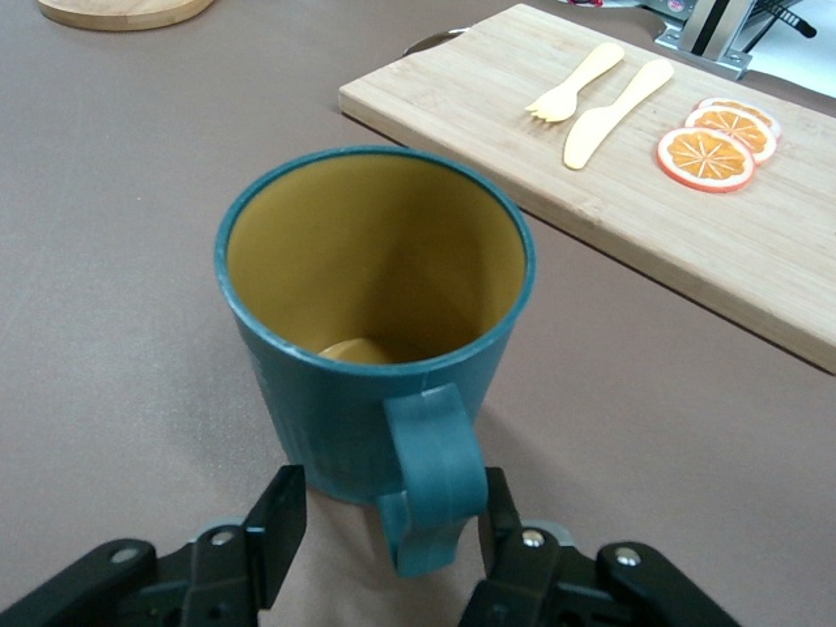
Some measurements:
If the camera focused exactly on the fork @ (555, 105), would the handle @ (425, 516) be blurred because it lies behind the focus or in front of the focus?
A. in front of the focus
B. behind the focus
A
If a cord tied at the lens exactly reached the teal cup @ (375, 264), would it be too short for the fork @ (555, 105)?
A. no
B. yes
B
Tapping the fork @ (555, 105) on its left side as the camera sees it: will that move the fork @ (555, 105) away from the teal cup @ (375, 264)?
A. no
B. yes
B
Which side edge of the image does the teal cup @ (375, 264) fail to be nearer to than the fork @ (555, 105), left or right?
A. right
B. left
A
If the teal cup @ (375, 264) were perfectly sharp in this shot, would any blur on the handle @ (425, 516) come from it being in front of the focus or behind the focus?
A. behind the focus
B. in front of the focus
B
